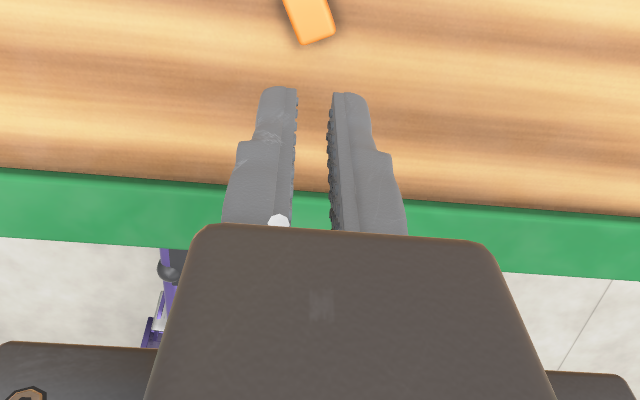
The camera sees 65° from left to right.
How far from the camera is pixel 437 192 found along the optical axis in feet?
1.049

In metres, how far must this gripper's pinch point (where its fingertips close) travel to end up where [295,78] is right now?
0.115

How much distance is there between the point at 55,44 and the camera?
263 mm

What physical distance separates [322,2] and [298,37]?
21 millimetres

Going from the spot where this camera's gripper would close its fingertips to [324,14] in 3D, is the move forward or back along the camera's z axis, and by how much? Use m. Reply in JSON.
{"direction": "forward", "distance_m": 0.079}

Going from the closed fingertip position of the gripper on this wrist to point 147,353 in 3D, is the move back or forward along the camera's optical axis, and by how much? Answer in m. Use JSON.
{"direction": "back", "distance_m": 0.104}

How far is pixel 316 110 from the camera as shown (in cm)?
28.6

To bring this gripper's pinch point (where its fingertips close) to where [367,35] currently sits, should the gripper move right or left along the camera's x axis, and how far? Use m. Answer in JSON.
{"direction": "right", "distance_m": 0.027}

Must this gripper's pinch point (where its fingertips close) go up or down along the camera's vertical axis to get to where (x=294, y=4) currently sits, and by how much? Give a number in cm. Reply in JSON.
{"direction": "up", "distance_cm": 6.5}

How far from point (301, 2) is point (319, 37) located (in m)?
0.019

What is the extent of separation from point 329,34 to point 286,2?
0.026 m

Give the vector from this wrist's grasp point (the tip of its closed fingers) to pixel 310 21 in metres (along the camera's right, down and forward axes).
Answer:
(-0.002, -0.059, 0.081)

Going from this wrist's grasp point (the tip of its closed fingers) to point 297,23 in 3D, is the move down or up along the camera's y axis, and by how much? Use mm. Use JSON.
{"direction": "up", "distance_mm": 58}

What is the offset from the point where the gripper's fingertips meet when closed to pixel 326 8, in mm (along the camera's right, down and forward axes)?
(6, -64, 79)

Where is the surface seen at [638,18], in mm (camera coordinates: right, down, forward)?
(163, -93, 258)

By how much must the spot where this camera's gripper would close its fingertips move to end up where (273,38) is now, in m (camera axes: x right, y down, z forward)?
(-0.022, -0.055, 0.096)

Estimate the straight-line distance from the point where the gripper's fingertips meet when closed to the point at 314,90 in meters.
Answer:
0.117

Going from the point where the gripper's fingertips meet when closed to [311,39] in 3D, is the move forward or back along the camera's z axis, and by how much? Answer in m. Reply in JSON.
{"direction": "forward", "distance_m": 0.086}

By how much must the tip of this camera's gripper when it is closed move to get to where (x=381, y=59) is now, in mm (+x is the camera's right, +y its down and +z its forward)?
(35, -46, 103)

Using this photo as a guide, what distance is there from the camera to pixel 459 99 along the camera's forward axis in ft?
0.928
